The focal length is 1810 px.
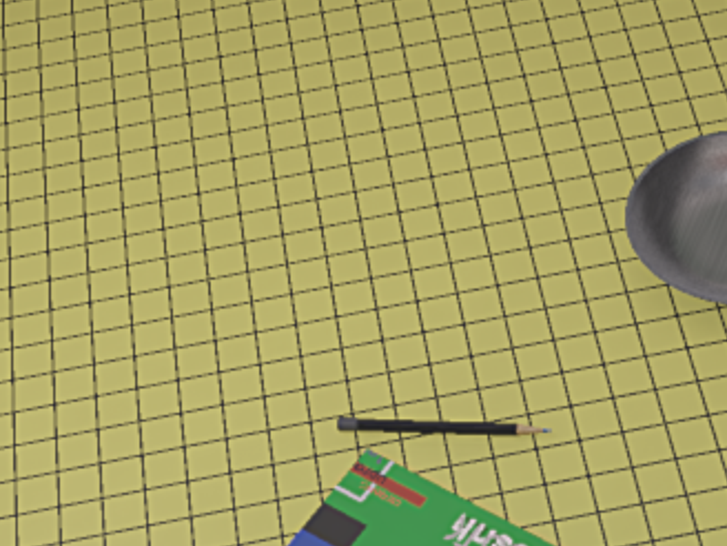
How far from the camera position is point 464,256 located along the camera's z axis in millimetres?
1134

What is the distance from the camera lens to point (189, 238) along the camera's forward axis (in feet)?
3.861

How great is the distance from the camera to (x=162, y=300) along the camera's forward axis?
114.6 cm

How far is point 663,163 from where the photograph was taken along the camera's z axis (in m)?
1.130
